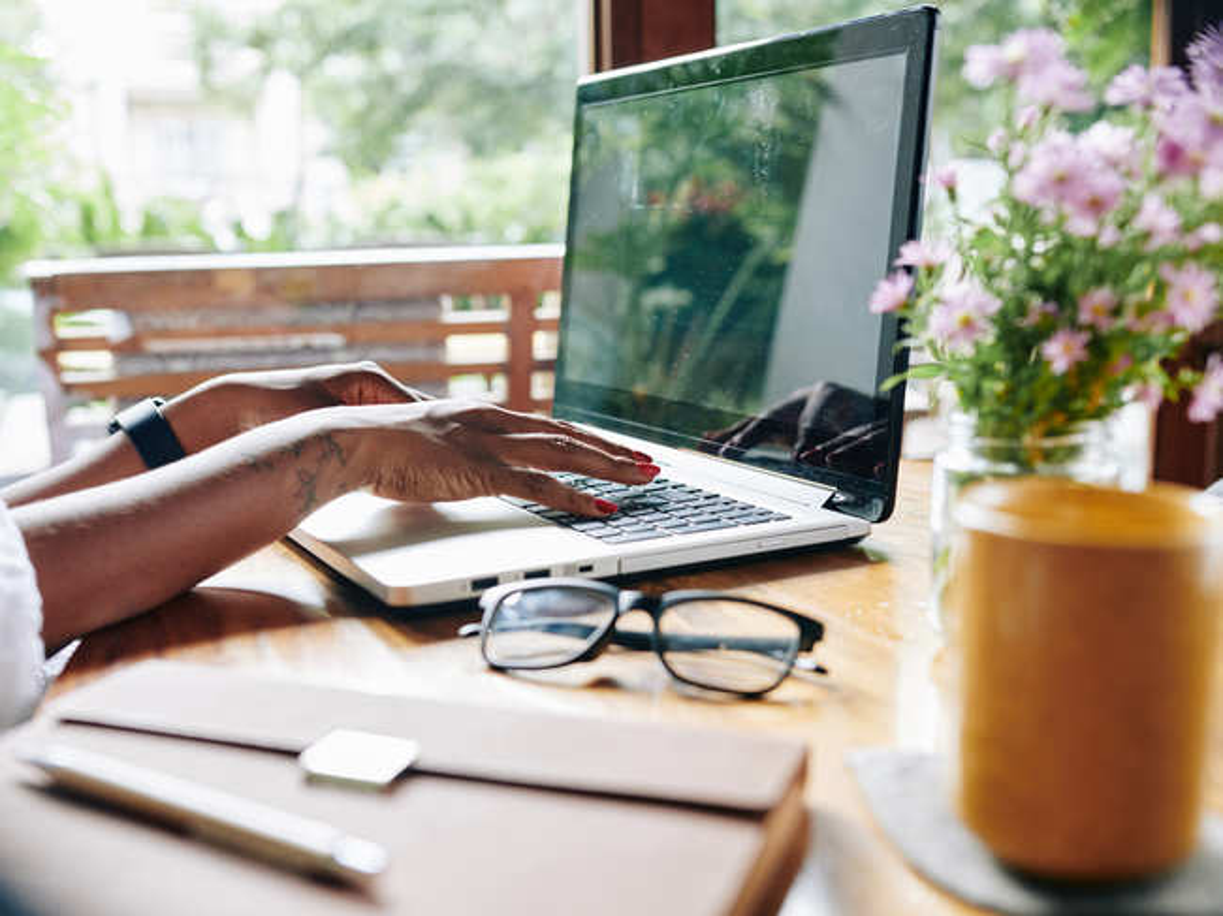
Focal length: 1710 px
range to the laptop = 990 mm.
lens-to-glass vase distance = 665 mm.
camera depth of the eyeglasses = 717 mm.
